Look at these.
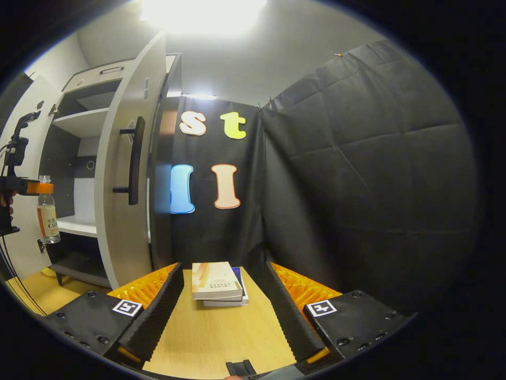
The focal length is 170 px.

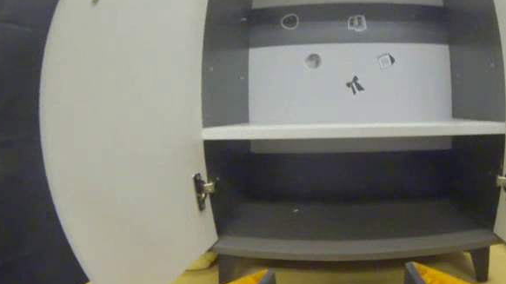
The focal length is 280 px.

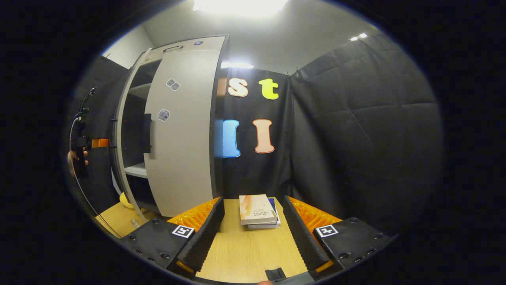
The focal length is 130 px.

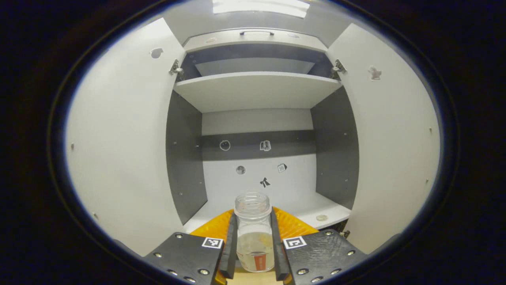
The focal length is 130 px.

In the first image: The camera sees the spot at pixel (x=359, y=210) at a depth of 60.0cm.
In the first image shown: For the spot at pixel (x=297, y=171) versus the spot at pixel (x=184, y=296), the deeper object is the spot at pixel (x=297, y=171).
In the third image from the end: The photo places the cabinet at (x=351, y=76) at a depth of 63.4cm.
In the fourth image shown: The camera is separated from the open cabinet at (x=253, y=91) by 37.7cm.
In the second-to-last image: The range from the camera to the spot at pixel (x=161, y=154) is 35.9cm.
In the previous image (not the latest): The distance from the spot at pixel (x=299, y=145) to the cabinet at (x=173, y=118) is 95.0cm.
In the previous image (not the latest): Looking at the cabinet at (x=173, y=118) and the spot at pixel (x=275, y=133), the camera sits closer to the cabinet at (x=173, y=118).
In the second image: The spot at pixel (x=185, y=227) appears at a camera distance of 38.4cm.
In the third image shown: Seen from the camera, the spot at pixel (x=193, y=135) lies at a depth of 38.3cm.
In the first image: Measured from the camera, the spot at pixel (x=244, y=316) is 44.9cm away.
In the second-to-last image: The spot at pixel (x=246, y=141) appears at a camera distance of 100.5cm.
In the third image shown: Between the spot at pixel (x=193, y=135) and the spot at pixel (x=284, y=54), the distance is 148.5cm.
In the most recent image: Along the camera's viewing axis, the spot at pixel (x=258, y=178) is 53.6cm out.
